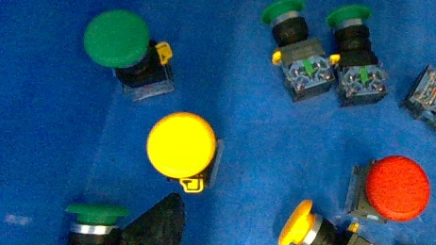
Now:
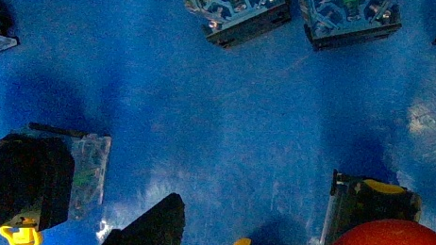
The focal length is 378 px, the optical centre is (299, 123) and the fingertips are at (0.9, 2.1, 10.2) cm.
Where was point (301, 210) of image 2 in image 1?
[332, 193]
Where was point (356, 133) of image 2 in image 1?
[362, 149]
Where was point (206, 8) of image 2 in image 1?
[296, 78]
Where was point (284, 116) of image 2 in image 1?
[324, 139]
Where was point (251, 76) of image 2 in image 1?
[308, 117]
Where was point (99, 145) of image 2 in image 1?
[222, 146]
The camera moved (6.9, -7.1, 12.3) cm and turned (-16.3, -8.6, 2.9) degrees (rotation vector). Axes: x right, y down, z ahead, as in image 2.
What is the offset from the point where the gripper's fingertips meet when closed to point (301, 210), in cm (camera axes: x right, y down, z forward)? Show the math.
In image 1: (332, 193)
Lens distortion: small
With the camera's turn undone = (332, 193) rotated by (16.3, 8.6, -2.9) degrees = (391, 82)
Parallax in y = 82 − 210 = -128 px
Pixels from centre = 82 − 123 = -41 px
Depth = (focal length × move down − pixels from centre × move ahead) / parallax = (378 × (-7.1) − (-41) × 12.3) / (-128) = (-2683.8 − (-504.3)) / (-128) = -2179.5 / (-128) = 17.0 cm
Right of the camera = (x − centre x) × depth / focal length = (301 − 299) × 17.0 / 378 = 0.1 cm
Down from the camera = (y − centre y) × depth / focal length = (210 − 123) × 17.0 / 378 = 3.9 cm
Offset = (right, down, depth) − fingertips = (0.1, 3.9, 17.0) − (0.9, 2.1, 10.2) = (-0.8, 1.8, 6.8) cm
If I closed now, would that point be between the fingertips? no
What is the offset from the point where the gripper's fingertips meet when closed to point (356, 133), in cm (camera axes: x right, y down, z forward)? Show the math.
In image 1: (362, 149)
Lens distortion: small
With the camera's turn undone = (362, 149) rotated by (16.3, 8.6, -2.9) degrees = (423, 34)
Parallax in y = 34 − 133 = -99 px
Pixels from centre = 34 − 123 = -89 px
Depth = (focal length × move down − pixels from centre × move ahead) / parallax = (378 × (-7.1) − (-89) × 12.3) / (-99) = (-2683.8 − (-1094.7)) / (-99) = -1589.1 / (-99) = 16.1 cm
Right of the camera = (x − centre x) × depth / focal length = (356 − 299) × 16.1 / 378 = 2.4 cm
Down from the camera = (y − centre y) × depth / focal length = (133 − 123) × 16.1 / 378 = 0.4 cm
Offset = (right, down, depth) − fingertips = (2.4, 0.4, 16.1) − (0.9, 2.1, 10.2) = (1.5, -1.7, 5.9) cm
If I closed now, would that point be between the fingertips? no
